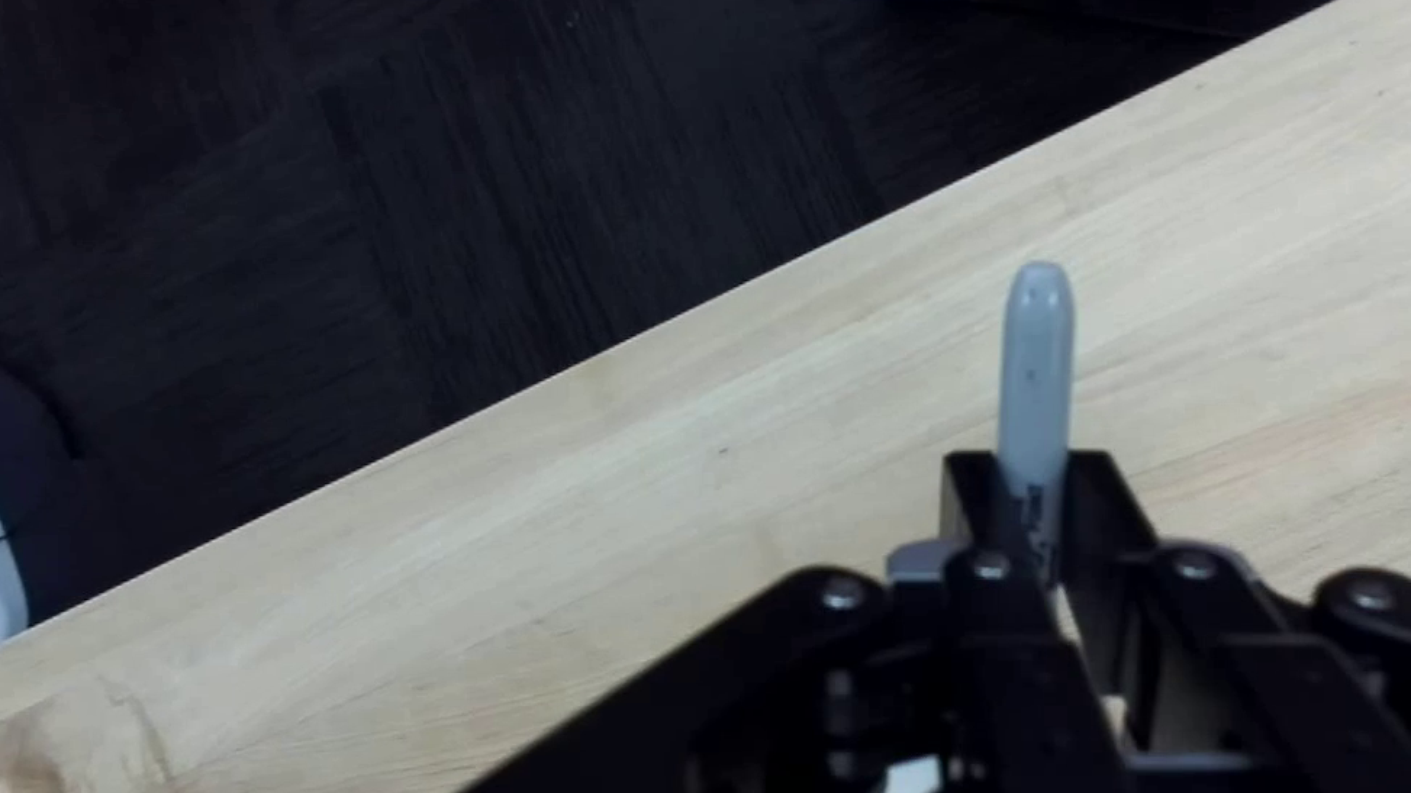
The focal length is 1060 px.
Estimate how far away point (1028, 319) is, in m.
0.161
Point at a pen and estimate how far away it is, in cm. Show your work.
Position in the image: (1037, 358)
Opposite edges: (1000, 418), (1069, 422)
Apparent size = sqrt((1069 - 1000)^2 + (422 - 418)^2) = 69 px
True size: about 1.1 cm
Depth = focal length * true size / apparent size = 1060 * 1.1 / 69 = 16.9 cm
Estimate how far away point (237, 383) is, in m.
1.349
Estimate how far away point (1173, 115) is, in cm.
29.8
